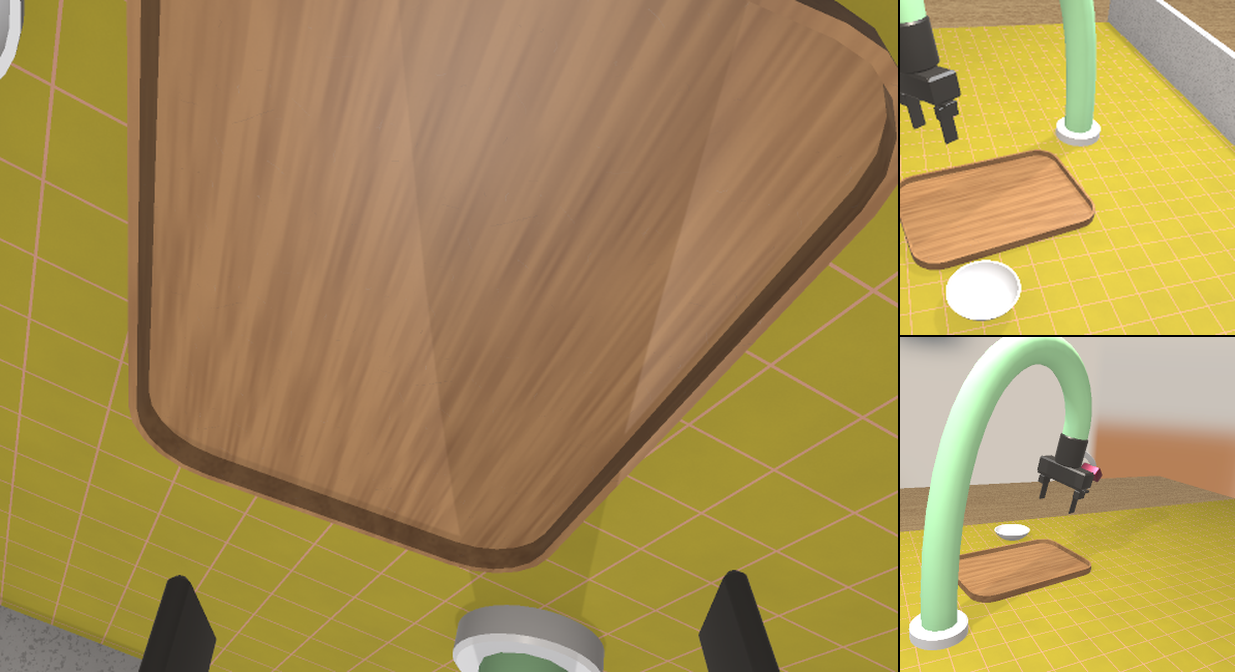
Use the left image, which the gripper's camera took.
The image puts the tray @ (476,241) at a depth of 0.243 metres.
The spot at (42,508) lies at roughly 0.457 metres from the camera.
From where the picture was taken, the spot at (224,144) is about 0.236 metres away.
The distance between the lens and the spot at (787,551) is 0.332 metres.
